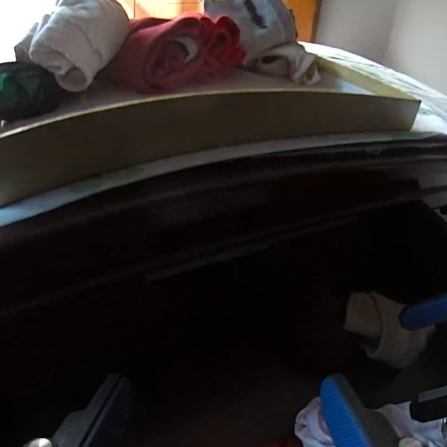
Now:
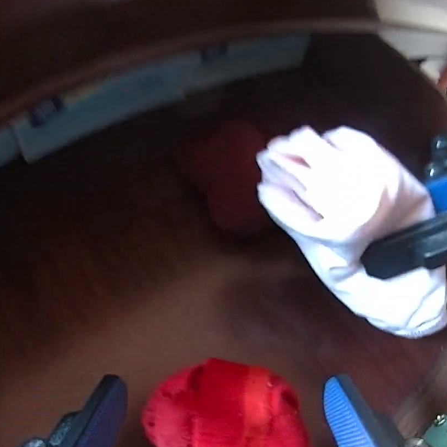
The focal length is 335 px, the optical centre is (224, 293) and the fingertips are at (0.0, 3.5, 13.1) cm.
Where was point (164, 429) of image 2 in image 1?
out of view
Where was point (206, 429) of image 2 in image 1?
out of view
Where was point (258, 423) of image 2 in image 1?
out of view
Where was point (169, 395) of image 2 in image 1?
out of view
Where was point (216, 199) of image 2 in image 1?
[300, 336]
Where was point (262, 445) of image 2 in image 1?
out of view
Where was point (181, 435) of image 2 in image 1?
out of view
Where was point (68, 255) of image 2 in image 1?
[186, 374]
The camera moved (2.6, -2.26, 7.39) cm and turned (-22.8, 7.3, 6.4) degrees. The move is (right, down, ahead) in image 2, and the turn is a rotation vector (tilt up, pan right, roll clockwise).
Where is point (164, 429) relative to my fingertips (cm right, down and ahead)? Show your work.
In image 1: out of view, so can't triangulate
Estimated depth ~ 13.1 cm
Right of the camera ~ -2.5 cm
Down from the camera ~ 5.7 cm
Offset = (right, down, depth) - fingertips = (-2.5, 5.7, 13.1) - (0.0, 3.5, 13.1) = (-2.5, 2.2, 0.0) cm
Between the fingers? no
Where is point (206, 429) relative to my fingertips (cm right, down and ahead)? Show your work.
In image 1: out of view, so can't triangulate
Estimated depth ~ 12.9 cm
Right of the camera ~ -0.7 cm
Down from the camera ~ 5.5 cm
Offset = (right, down, depth) - fingertips = (-0.7, 5.5, 12.9) - (0.0, 3.5, 13.1) = (-0.7, 2.0, -0.2) cm
Between the fingers? no
